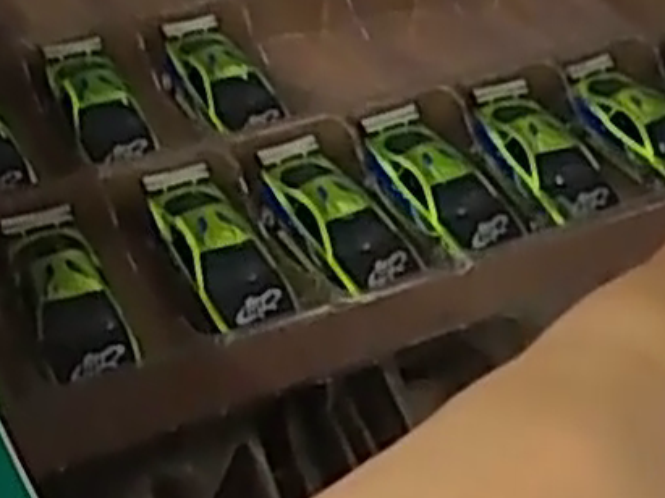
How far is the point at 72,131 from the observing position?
2.381 ft

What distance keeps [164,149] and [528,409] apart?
1.752 ft

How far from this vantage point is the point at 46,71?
0.759m

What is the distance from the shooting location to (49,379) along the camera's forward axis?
57.7 cm

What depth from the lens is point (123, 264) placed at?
2.075ft

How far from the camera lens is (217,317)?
619 millimetres

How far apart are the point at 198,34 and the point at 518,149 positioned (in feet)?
0.747

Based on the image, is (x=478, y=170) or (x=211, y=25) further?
(x=211, y=25)

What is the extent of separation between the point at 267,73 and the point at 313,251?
0.484 feet

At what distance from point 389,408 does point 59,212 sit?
31.3 centimetres

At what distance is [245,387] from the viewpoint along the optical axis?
2.012 feet

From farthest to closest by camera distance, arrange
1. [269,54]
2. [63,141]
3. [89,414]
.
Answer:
[269,54] → [63,141] → [89,414]

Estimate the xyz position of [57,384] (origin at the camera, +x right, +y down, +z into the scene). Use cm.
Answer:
(-13.3, 6.5, 57.3)

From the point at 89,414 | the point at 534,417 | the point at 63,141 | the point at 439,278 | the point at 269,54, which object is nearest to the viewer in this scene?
the point at 534,417

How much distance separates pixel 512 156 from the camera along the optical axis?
0.754m

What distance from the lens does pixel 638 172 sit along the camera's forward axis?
0.769 m

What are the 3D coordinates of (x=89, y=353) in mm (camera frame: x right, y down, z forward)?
(-121, 52, 595)

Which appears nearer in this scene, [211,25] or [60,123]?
[60,123]

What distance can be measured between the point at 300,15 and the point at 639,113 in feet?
0.800

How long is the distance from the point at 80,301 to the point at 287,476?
300 millimetres

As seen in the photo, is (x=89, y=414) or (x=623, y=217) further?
(x=623, y=217)

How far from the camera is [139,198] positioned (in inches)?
26.74

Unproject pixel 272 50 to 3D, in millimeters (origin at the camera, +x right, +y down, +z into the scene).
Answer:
(-40, -134, 807)
